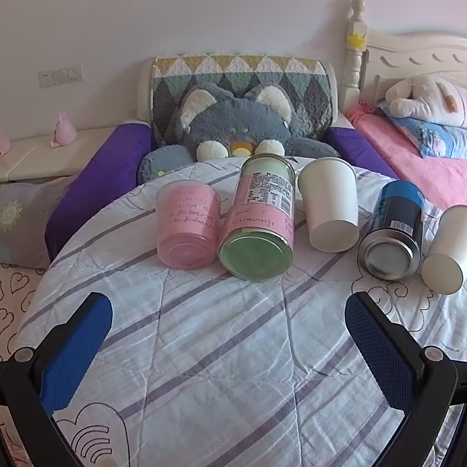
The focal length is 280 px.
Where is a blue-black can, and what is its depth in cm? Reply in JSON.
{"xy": [388, 254], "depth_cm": 22.9}
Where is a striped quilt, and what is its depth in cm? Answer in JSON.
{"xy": [221, 389], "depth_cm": 17.4}
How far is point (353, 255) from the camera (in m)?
0.277
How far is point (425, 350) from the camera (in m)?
0.064
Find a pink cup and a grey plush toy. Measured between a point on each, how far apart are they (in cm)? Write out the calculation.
Pink cup: pixel (188, 206), depth ~ 25.6 cm
Grey plush toy: pixel (213, 123), depth ~ 84.7 cm
Gap in the image plane ~ 27.3 cm
Depth gap = 84.7 - 25.6 = 59.1 cm
Straight-line distance = sqrt(gap in the image plane**2 + depth gap**2) = sqrt(27.3**2 + 59.1**2) = 65.1 cm
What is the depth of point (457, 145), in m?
0.811
